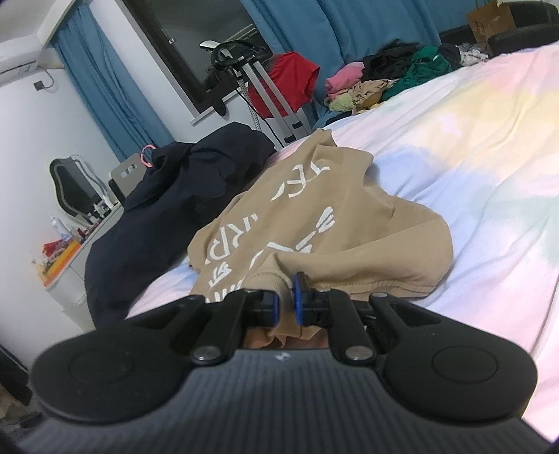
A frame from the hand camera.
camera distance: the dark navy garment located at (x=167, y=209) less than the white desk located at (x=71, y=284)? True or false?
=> True.
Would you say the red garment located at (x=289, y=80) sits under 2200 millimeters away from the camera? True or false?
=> True.
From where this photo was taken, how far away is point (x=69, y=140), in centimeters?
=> I'd say 161.8 centimeters.
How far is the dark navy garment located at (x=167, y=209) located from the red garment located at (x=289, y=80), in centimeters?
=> ~100.2 centimeters
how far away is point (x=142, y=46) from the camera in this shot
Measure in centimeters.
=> The camera is 164.4 centimeters from point (x=142, y=46).
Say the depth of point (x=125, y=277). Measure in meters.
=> Approximately 0.445 meters.
